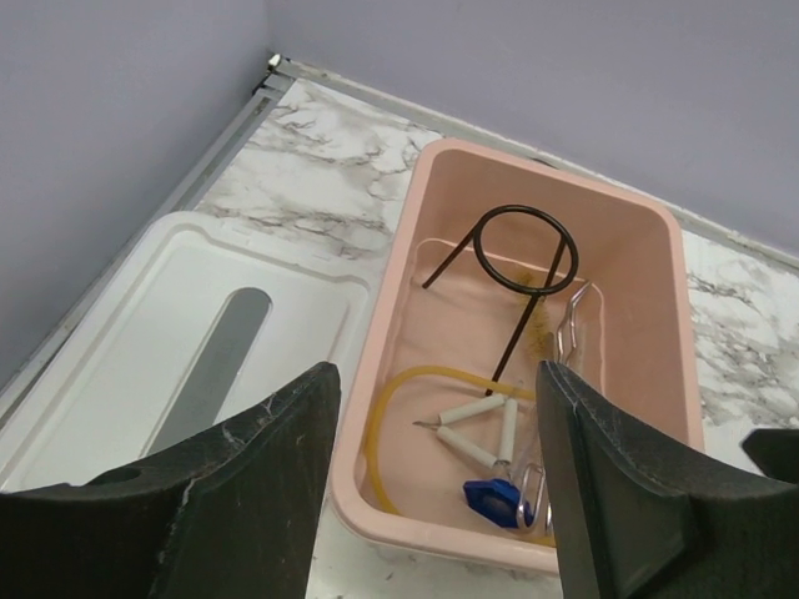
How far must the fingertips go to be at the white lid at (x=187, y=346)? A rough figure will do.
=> That's about 13 in.
